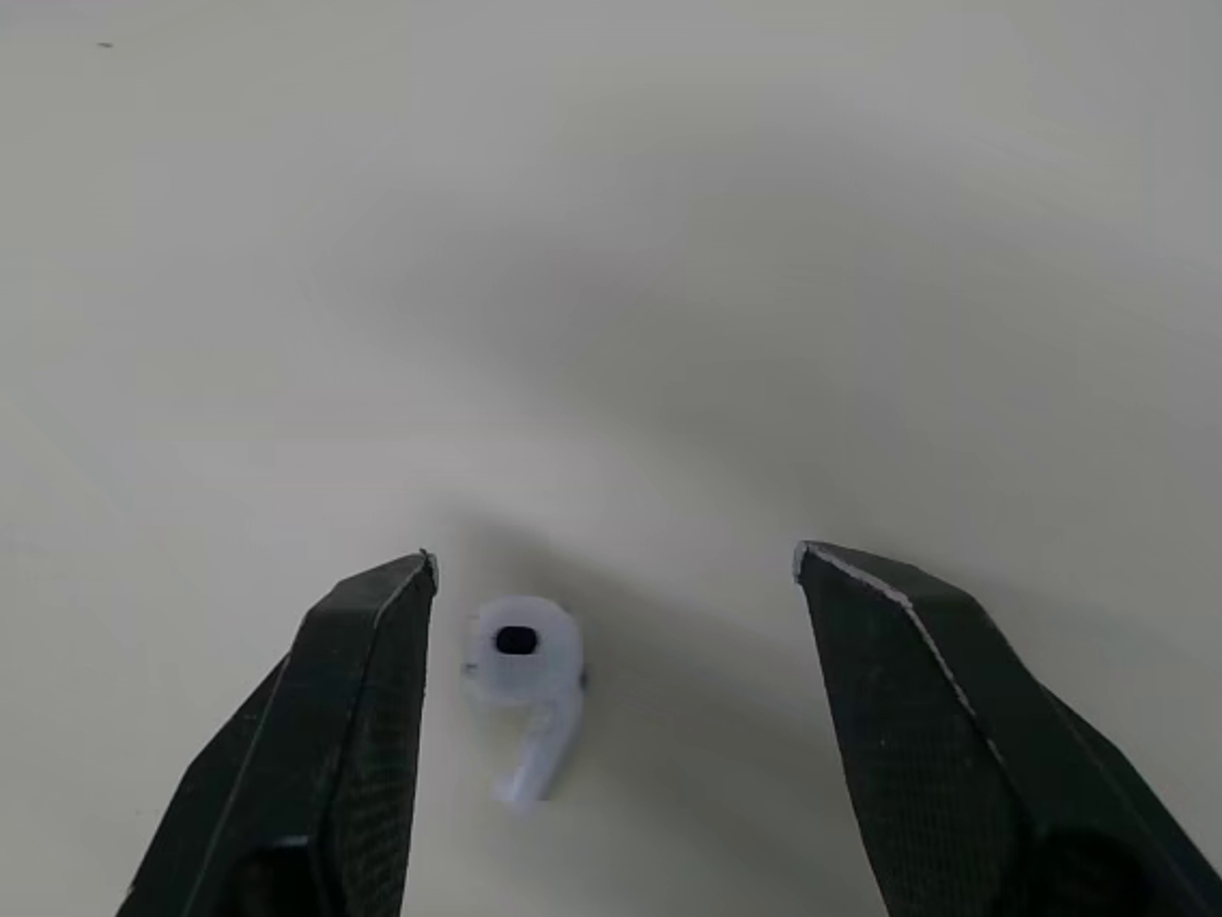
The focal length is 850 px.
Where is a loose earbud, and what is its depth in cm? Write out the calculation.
Pixel: (523, 683)
Edge pixels: (523, 595), (523, 808)
Size in the image = 808 - 595 = 213 px
Physical size ≈ 2.9 cm
Distance = focal length · physical size / size in the image = 850 · 2.9 / 213 = 11.6 cm
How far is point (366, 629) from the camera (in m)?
0.075
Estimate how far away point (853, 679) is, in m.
0.089
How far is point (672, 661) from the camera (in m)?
0.115
